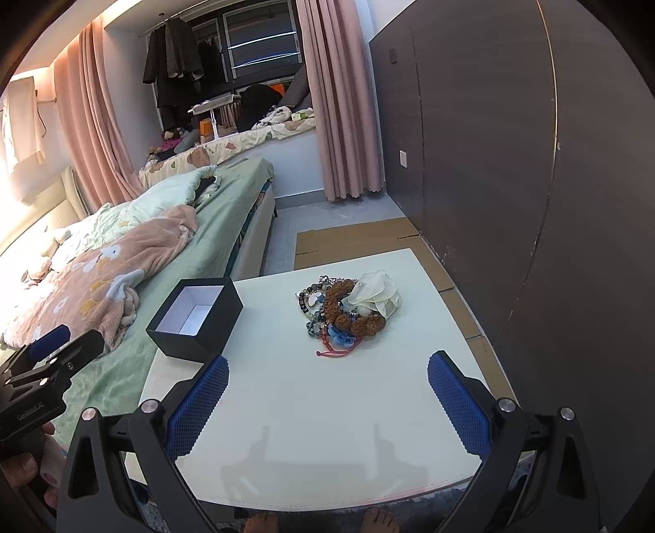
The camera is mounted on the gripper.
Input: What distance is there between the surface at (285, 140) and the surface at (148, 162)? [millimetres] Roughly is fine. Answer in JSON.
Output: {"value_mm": 1322}
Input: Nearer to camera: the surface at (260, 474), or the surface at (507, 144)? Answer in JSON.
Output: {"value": "surface at (260, 474)"}
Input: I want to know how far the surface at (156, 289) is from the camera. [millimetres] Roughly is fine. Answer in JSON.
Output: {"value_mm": 481}
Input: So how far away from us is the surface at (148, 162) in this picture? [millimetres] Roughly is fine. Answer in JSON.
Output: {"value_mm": 1655}
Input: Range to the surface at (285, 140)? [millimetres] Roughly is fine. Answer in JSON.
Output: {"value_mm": 1570}
